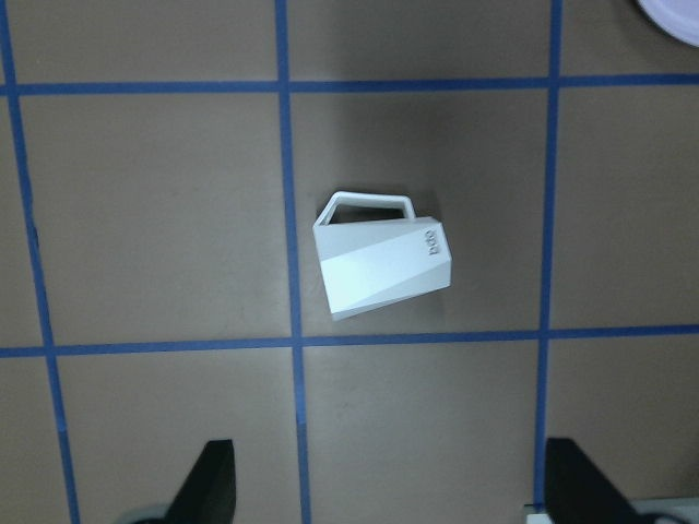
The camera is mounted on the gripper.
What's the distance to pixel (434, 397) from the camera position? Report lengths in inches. 19.9 inches.
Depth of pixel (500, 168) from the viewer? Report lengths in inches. 18.2 inches.
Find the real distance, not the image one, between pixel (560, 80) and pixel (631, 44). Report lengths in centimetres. 6.9 centimetres.
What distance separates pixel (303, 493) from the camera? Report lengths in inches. 20.5 inches.
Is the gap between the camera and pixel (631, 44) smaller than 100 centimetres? Yes.
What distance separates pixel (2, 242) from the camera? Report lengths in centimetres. 45.9 centimetres.
